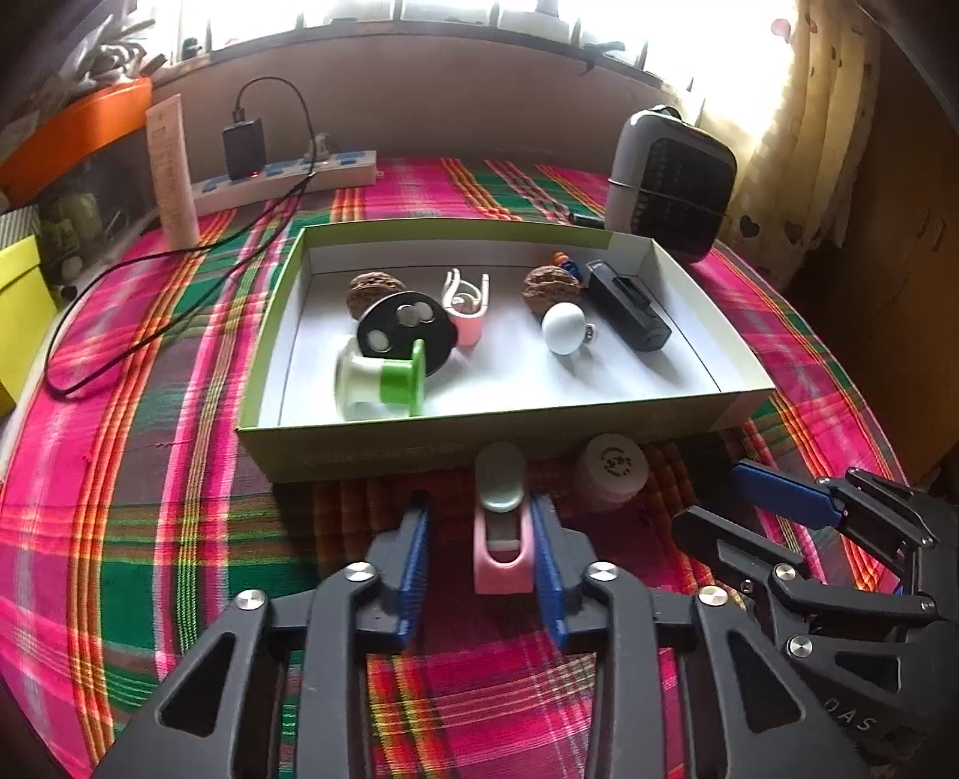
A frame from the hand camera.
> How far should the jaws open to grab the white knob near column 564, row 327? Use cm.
Around 2.3 centimeters
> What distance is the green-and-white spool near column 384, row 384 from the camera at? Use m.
Around 0.130 meters
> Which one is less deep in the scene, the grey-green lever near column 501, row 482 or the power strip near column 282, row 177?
The grey-green lever
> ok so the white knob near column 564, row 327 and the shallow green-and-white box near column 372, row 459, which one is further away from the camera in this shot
The white knob
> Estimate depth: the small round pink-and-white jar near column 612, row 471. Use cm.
Around 12.7 centimeters
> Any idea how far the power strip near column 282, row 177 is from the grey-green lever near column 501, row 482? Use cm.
Around 37.4 centimeters
